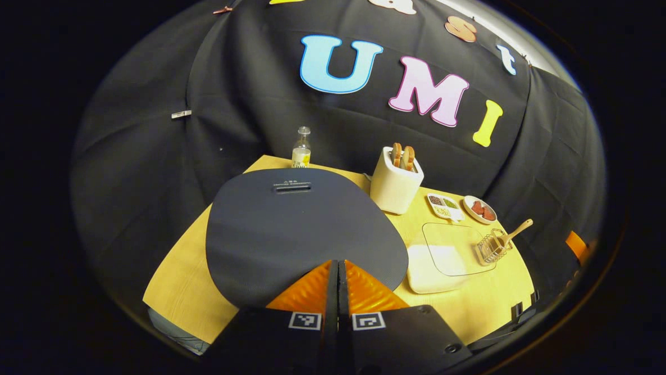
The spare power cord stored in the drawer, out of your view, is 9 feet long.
1. For this image, is the surface at (267, 187) less than 10 cm away from the camera? (yes/no)
no
2. From where this photo was taken, how far away is the spot at (303, 227)?
18.8 cm
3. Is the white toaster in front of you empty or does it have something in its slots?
The toaster has browned slices of bread sticking out of its slots.
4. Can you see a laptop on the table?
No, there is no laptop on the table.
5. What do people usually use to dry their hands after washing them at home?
A towel
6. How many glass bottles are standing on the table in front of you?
There is one glass bottle on the table.
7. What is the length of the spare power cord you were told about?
9 feet
